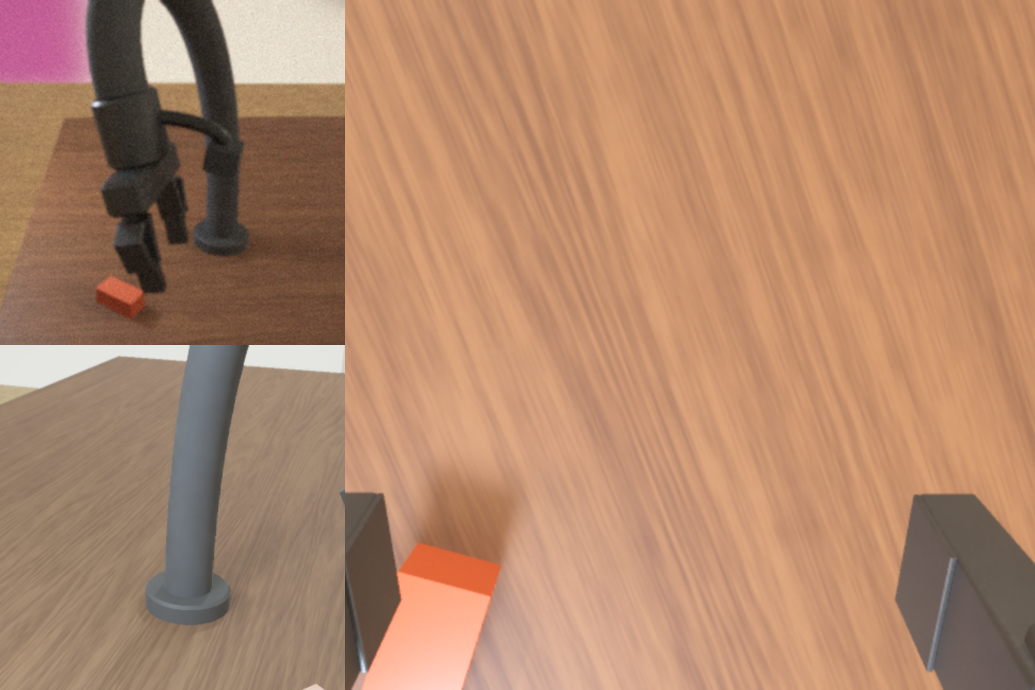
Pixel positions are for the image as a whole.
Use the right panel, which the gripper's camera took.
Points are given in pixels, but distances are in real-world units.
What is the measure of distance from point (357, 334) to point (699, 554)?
14.2cm

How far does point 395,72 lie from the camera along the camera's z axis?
224mm

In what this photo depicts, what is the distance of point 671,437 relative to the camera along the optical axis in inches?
9.75

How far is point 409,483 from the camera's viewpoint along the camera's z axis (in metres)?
0.238

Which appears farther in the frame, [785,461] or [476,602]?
[785,461]

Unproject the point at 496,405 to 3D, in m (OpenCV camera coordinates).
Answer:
(-0.067, 0.021, 0.239)

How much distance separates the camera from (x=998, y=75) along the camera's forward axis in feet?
0.813

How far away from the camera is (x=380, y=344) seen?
0.232 meters

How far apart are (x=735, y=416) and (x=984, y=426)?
9.3 cm

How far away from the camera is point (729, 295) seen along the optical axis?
0.245 metres

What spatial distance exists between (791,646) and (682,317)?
129mm

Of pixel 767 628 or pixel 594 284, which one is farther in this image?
pixel 767 628

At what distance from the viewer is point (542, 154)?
232 mm

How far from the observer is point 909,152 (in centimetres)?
24.7

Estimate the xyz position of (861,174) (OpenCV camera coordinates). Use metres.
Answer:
(0.060, -0.059, 0.246)

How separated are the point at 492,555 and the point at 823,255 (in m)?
0.158

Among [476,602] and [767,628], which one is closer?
[476,602]
